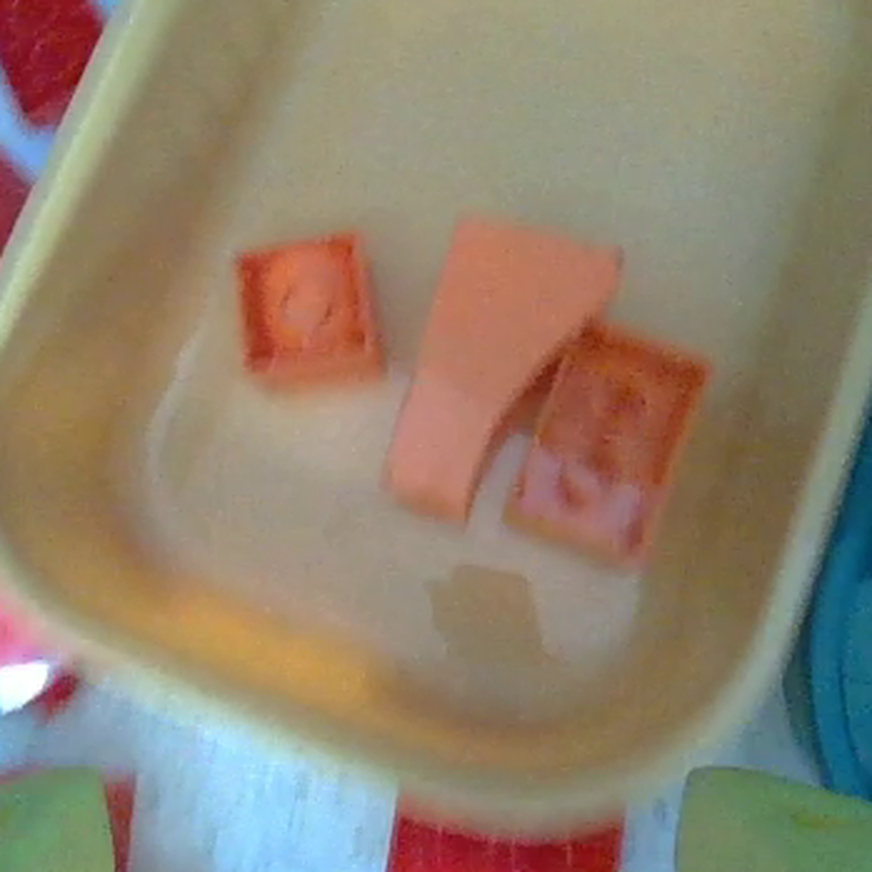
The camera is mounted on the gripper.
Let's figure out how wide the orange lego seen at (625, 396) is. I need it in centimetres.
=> 3.1cm
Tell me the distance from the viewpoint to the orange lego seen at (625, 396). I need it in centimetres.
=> 21.9cm
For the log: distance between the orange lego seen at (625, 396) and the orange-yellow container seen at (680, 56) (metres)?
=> 0.102m
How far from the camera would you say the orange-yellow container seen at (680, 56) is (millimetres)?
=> 256mm
